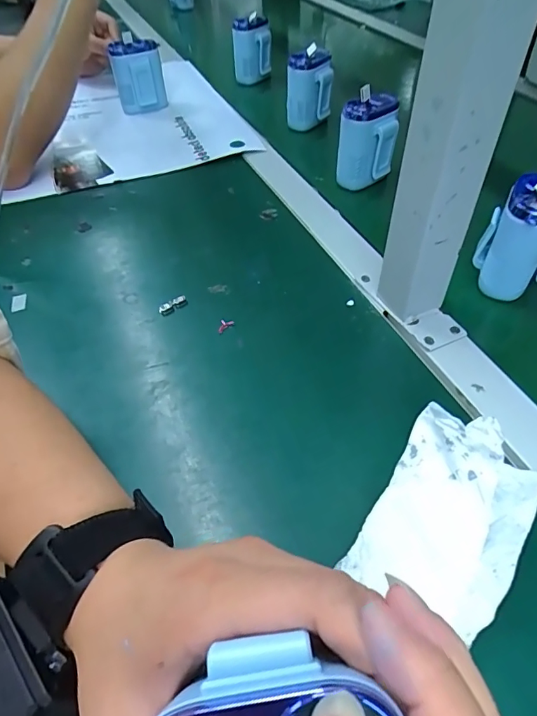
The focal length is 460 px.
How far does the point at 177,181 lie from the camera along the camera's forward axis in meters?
0.549

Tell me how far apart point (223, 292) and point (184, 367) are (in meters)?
0.087

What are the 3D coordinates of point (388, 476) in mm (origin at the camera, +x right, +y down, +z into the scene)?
(73, 72, 278)

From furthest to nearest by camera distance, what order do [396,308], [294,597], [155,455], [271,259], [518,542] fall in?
[271,259]
[396,308]
[155,455]
[518,542]
[294,597]

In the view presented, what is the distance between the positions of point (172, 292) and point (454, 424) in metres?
0.251

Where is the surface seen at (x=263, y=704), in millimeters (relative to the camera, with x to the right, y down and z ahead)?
(-1, 80, 106)

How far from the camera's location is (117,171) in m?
0.539

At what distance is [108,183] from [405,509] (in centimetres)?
48.3

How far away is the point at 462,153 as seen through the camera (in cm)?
26.6

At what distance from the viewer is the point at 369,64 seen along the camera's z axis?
104.4 cm

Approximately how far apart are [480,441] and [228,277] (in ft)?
0.814

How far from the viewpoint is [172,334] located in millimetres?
370

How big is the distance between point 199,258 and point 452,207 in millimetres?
232

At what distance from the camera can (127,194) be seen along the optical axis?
0.528 metres

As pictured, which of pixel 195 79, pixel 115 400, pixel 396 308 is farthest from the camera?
pixel 195 79

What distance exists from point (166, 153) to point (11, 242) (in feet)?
0.713

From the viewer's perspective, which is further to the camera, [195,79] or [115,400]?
[195,79]

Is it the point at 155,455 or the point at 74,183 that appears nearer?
the point at 155,455

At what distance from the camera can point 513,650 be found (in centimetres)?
22.1

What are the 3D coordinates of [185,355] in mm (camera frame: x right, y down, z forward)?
(-64, -2, 353)

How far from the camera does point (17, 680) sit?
7.37 inches

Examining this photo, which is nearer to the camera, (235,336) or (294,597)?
(294,597)

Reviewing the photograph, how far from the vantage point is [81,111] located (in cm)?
67.4
